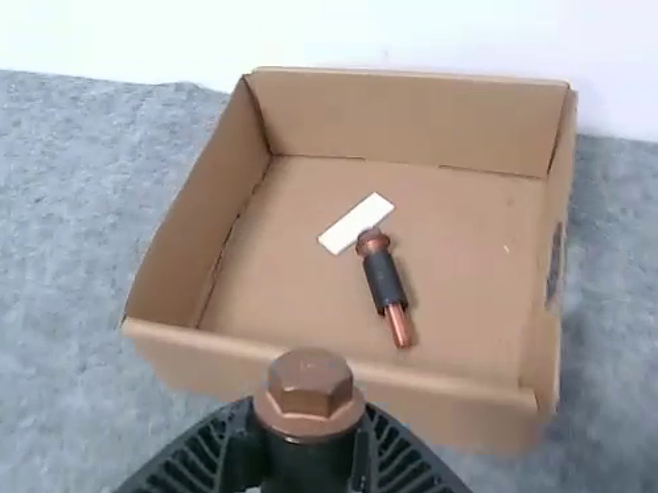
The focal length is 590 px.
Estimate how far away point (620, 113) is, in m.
0.374
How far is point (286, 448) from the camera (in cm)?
11.7
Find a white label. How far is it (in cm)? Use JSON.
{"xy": [354, 222], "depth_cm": 36.6}
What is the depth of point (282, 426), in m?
0.116
